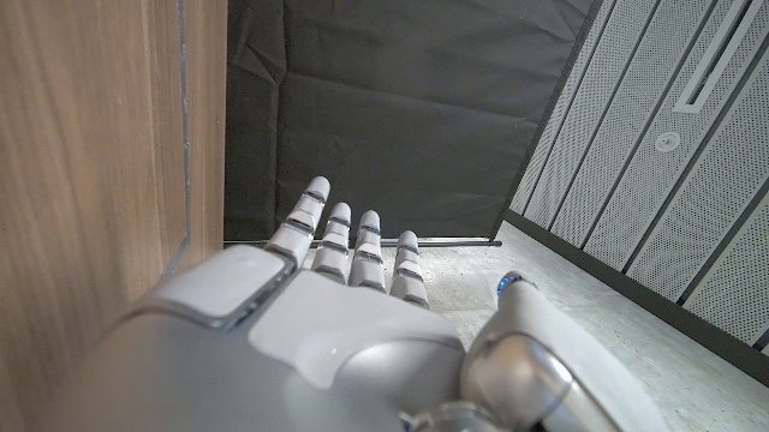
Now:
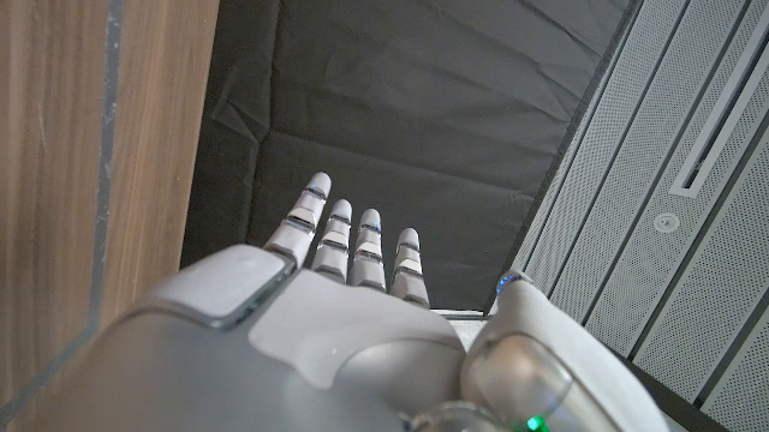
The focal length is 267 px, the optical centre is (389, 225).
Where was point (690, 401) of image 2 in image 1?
[673, 300]
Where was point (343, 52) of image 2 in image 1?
out of view
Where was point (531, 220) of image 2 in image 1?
[535, 146]
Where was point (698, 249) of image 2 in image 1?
[696, 164]
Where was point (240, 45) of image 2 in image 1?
out of view
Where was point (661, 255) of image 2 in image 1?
[660, 173]
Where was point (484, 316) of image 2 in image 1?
[490, 242]
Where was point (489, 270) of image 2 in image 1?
[494, 198]
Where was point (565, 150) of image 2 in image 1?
[568, 72]
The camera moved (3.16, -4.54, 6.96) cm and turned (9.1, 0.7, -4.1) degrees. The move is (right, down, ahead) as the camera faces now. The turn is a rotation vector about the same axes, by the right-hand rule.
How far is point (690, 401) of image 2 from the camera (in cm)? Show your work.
Match in image 1: (673, 300)
Lens distortion: small, but non-square pixels can throw off triangulation
Depth by eye ≈ 90.1 cm
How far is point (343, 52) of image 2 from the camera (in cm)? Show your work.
Match in image 1: out of view, so can't triangulate
Depth by eye ≈ 49.7 cm
